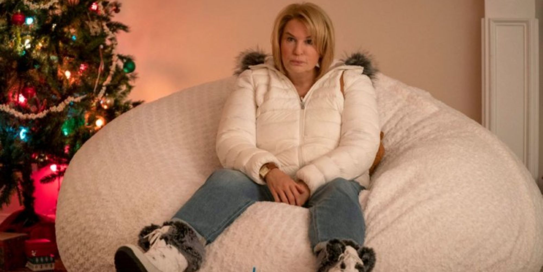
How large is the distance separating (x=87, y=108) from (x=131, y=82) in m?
1.01

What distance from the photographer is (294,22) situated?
2.29m

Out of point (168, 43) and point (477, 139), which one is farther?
point (168, 43)

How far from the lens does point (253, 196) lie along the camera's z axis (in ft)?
6.72

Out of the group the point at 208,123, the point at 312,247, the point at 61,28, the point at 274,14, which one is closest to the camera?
the point at 312,247

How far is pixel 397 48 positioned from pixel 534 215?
66.6 inches

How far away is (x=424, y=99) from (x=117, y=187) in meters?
1.14

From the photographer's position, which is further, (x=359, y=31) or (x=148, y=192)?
(x=359, y=31)

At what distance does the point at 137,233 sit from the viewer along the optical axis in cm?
202

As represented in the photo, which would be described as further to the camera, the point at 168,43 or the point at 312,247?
the point at 168,43

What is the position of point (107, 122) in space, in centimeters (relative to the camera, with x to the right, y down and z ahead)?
(-79, -6, 338)

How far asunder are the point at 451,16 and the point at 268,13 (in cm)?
102

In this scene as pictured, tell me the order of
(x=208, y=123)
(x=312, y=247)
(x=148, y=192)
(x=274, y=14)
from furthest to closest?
(x=274, y=14)
(x=208, y=123)
(x=148, y=192)
(x=312, y=247)

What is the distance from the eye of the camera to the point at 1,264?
3.02m

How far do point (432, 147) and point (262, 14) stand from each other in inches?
78.1

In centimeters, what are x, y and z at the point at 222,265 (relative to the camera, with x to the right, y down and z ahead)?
(-13, 34, 184)

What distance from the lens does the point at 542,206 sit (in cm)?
219

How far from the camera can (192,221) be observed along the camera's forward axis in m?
1.85

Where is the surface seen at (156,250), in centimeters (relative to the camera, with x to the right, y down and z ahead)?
(-28, 28, 173)

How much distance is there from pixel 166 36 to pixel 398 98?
82.5 inches

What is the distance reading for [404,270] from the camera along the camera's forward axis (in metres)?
1.79

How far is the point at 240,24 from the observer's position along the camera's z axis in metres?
4.03

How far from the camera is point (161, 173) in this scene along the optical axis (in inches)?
88.4
